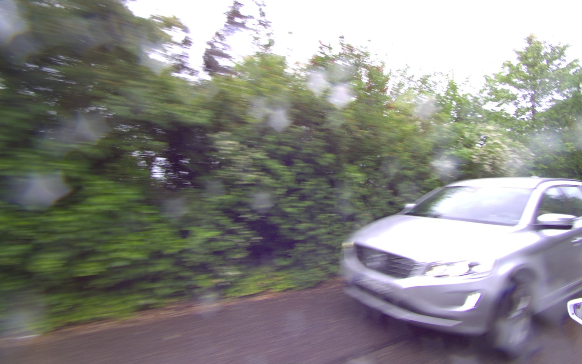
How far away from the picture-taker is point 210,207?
423 centimetres

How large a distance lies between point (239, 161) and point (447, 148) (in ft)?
15.8

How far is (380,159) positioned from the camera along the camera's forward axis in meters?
5.70

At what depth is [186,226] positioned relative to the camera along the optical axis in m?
3.85

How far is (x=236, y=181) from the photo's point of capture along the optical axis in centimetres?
420

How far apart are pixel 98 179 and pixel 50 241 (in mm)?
819

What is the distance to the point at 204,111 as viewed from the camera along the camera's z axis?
14.2 feet

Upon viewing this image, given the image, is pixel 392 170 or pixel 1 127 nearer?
pixel 1 127

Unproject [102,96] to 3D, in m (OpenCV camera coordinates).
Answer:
(-2.13, -0.94, 3.32)

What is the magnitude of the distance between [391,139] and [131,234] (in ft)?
15.1

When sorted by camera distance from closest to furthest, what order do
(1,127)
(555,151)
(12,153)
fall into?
1. (1,127)
2. (12,153)
3. (555,151)

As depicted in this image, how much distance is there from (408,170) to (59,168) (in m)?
5.71

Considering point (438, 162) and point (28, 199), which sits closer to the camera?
point (28, 199)

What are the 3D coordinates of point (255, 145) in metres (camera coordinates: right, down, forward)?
(-0.57, -0.57, 4.52)

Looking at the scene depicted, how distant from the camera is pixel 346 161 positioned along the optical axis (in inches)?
220

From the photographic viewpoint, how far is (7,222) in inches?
123

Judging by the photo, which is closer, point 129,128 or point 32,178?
point 32,178

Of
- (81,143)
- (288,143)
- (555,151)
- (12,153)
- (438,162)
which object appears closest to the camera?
(12,153)

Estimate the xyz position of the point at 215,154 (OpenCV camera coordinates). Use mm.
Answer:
(-1207, -450, 4669)

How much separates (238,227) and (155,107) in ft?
6.11

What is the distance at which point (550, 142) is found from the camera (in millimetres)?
9283

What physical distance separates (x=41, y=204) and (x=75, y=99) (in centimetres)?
117

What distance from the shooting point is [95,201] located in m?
3.40
